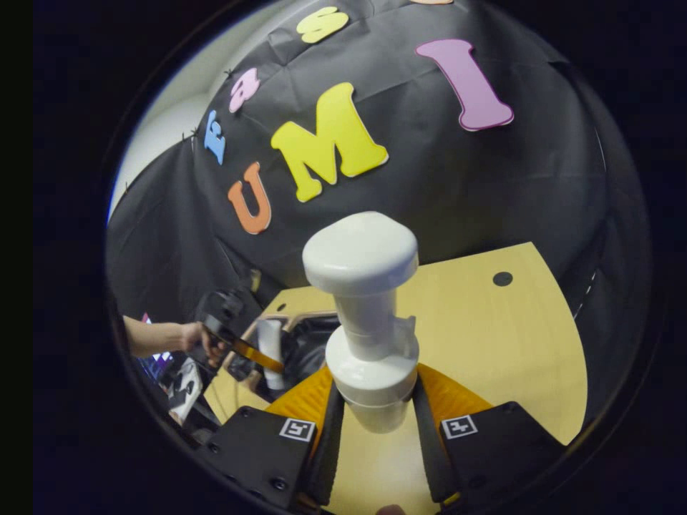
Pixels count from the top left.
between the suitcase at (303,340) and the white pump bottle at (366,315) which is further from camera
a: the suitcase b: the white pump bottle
a: the suitcase
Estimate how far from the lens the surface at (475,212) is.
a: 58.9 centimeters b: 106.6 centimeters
a: 58.9 centimeters
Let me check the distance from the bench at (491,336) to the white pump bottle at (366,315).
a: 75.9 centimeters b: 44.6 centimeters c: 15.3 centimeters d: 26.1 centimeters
b: 44.6 centimeters
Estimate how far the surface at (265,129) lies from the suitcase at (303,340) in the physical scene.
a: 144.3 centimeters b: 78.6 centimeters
b: 78.6 centimeters
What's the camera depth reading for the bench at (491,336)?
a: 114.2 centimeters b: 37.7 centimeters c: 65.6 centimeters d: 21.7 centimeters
b: 37.7 centimeters
